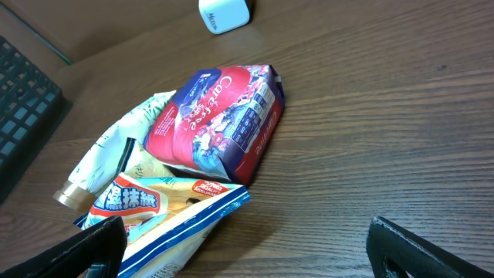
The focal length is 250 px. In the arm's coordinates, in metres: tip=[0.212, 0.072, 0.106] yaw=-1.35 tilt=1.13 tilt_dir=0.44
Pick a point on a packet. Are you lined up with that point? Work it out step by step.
Packet: at (208, 136)
Where the gripper would land if lowered vertically: (314, 277)
Error right in the image ~ -0.068 m
Error up in the image ~ 0.113 m
Image right, in the arm's axes = (cos(yaw), sin(yaw)) = (cos(-1.35), sin(-1.35)) = (0.219, -0.976)
Image up, in the arm's axes = (-sin(yaw), cos(yaw)) = (0.976, 0.219)
Move = error right * image right + error up * image up = -0.068 * (0.219, -0.976) + 0.113 * (0.976, 0.219) = (0.095, 0.091) m
Target = tip + move = (0.212, 0.072) + (0.095, 0.091) = (0.307, 0.163) m
Distance to move = sqrt(0.095**2 + 0.091**2) = 0.132 m
Lined up (within 0.02 m)? 0.132 >= 0.02, so no
